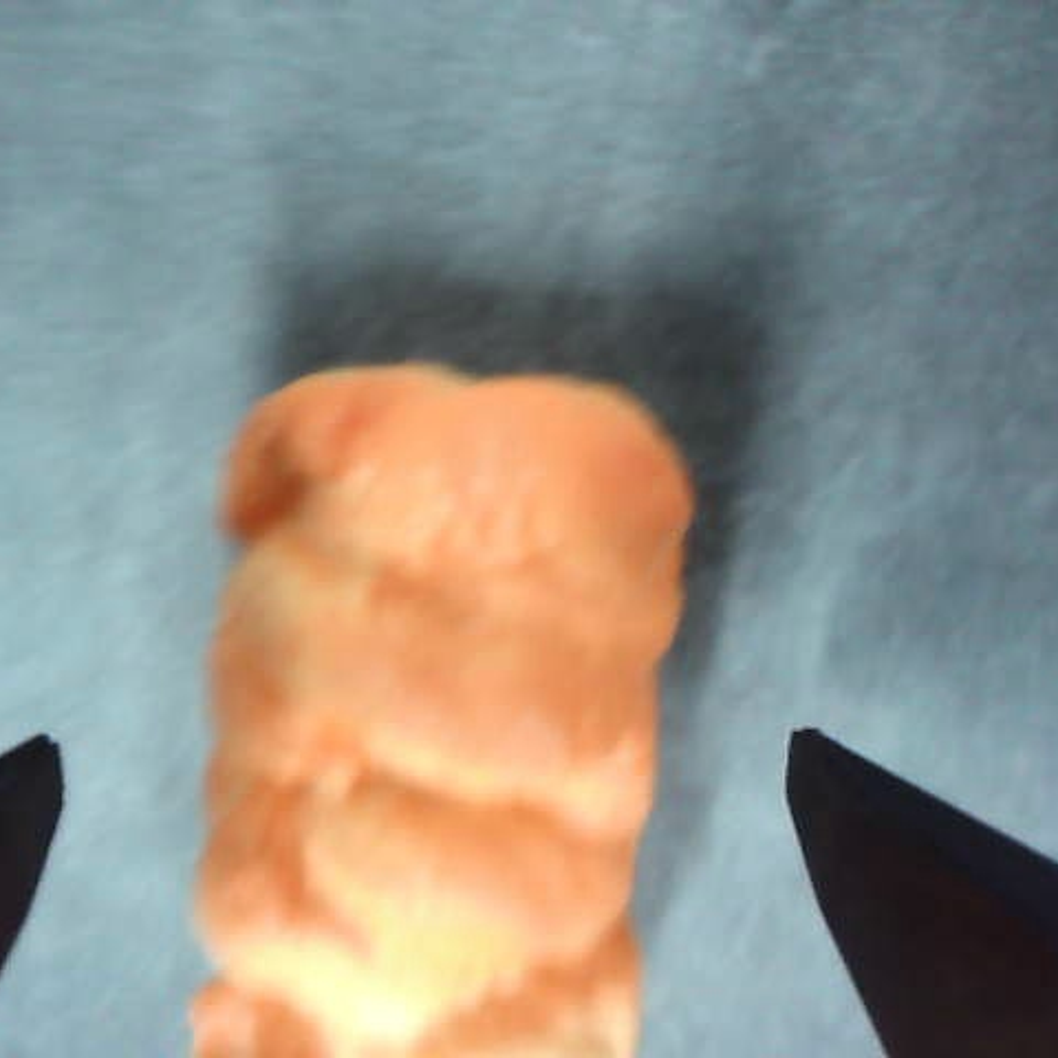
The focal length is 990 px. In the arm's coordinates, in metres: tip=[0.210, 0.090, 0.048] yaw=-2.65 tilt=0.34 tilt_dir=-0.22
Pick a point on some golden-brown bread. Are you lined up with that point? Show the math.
Golden-brown bread: at (437, 728)
Spot straight below the gripper: (431, 764)
Offset right in the image ~ 0.005 m
Offset up in the image ~ 0.011 m
Image right, in the arm's axes = (cos(yaw), sin(yaw)) = (cos(-2.65), sin(-2.65)) = (-0.882, -0.472)
Image up, in the arm's axes = (-sin(yaw), cos(yaw)) = (0.472, -0.882)
Move = offset right * image right + offset up * image up = 0.005 * (-0.882, -0.472) + 0.011 * (0.472, -0.882) = (0.001, -0.012) m
New position = tip + move = (0.210, 0.090) + (0.001, -0.012) = (0.211, 0.078) m
Length of the move = sqrt(0.001**2 + (-0.012)**2) = 0.012 m
Lined up (within 0.02 m)? 0.012 < 0.02, so yes
